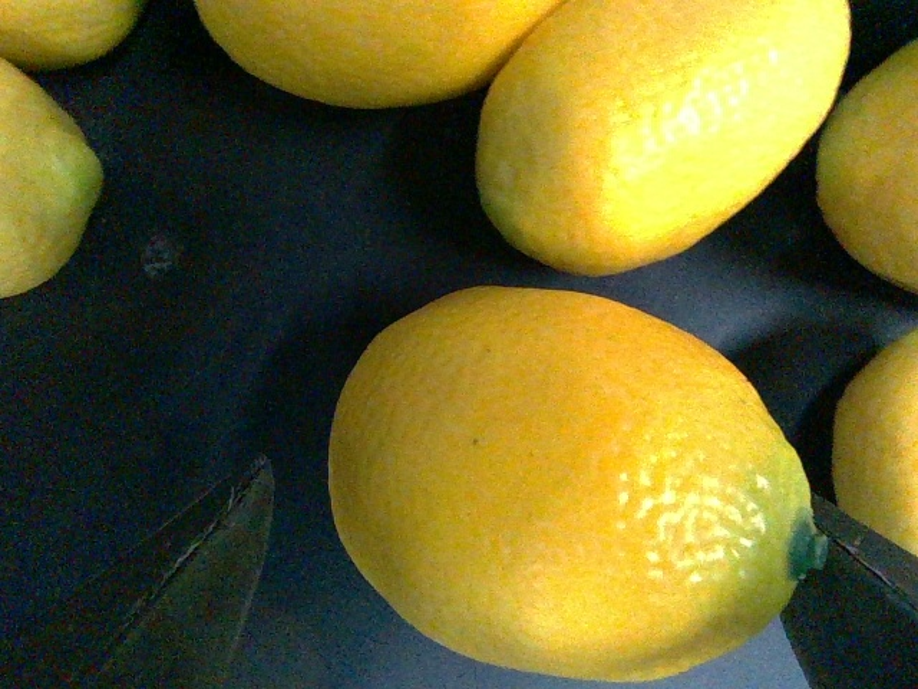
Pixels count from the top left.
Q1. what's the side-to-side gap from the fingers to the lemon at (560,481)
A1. 0.5 centimeters to the right

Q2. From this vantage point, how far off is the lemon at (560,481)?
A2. 7.5 centimeters

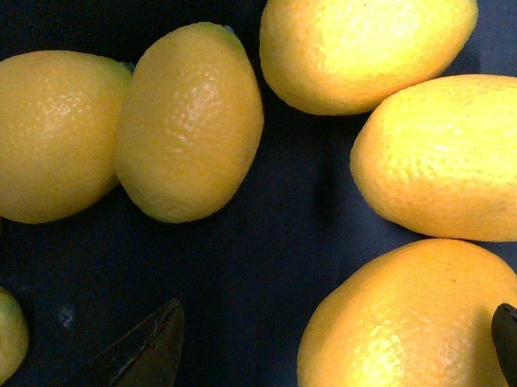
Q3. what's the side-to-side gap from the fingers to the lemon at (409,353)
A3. 1.9 centimeters to the right

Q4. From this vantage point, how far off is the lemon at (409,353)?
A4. 9.8 centimeters

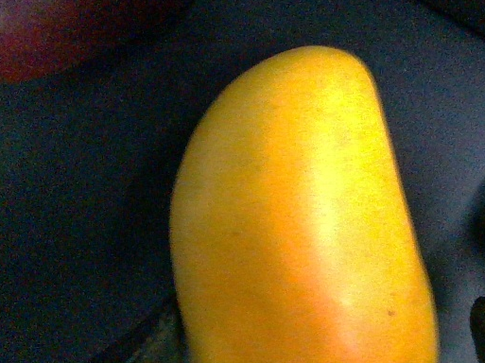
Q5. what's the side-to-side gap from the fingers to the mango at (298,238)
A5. 0.8 centimeters to the left

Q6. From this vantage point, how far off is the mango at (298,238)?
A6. 7.0 centimeters

